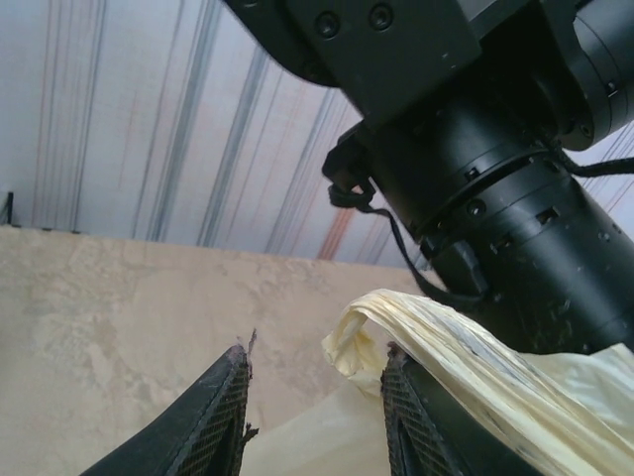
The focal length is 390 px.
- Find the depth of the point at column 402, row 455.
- It's roughly 8.4 centimetres from the lens.
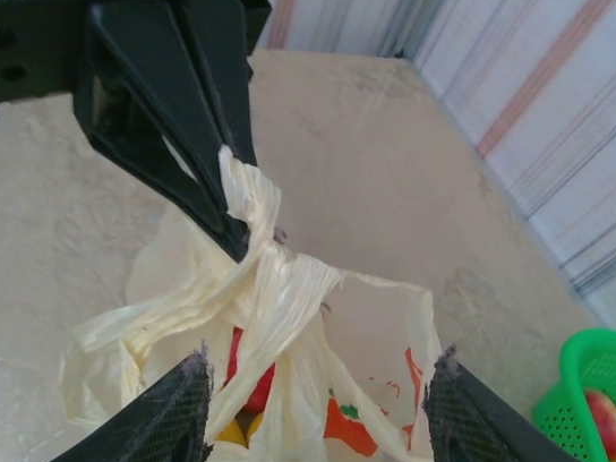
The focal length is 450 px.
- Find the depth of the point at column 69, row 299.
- It's roughly 39.3 centimetres from the lens.
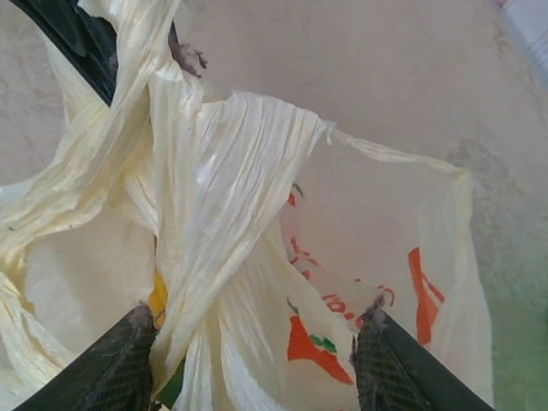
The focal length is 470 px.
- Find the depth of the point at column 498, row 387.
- It's roughly 37.2 centimetres from the lens.
